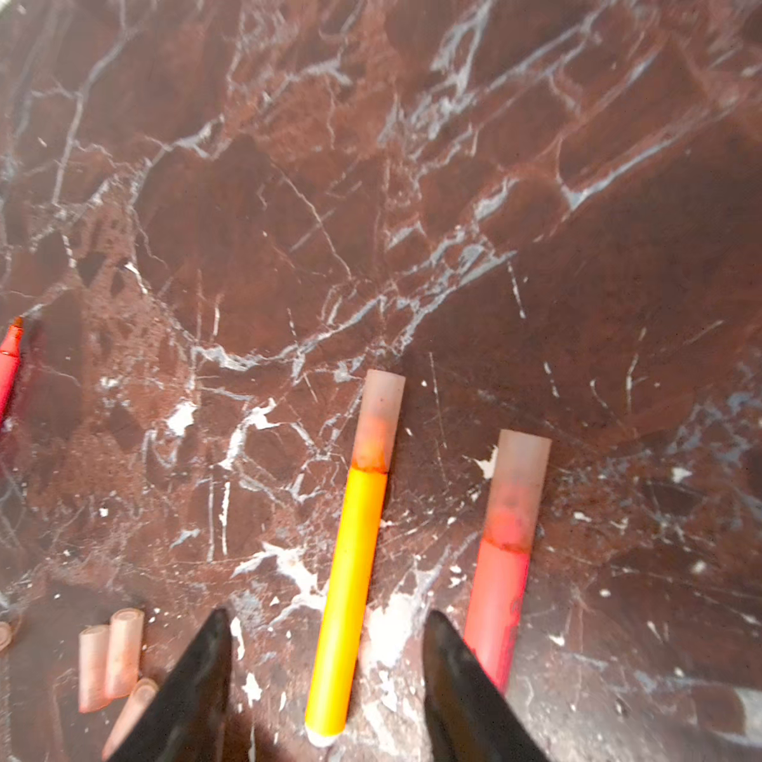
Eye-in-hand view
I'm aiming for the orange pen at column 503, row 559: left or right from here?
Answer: Going by the photo, right.
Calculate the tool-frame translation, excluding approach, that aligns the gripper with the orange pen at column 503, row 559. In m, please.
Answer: Shift 0.060 meters to the right and 0.021 meters down.
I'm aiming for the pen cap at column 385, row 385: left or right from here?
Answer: Going by the photo, right.
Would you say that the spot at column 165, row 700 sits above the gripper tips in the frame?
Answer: No.
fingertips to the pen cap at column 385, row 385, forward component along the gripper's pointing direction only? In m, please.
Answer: That'd be 0.085 meters.
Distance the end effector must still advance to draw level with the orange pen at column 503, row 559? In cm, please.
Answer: Still 3.7 centimeters.
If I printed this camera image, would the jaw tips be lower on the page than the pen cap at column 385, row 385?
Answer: Yes.
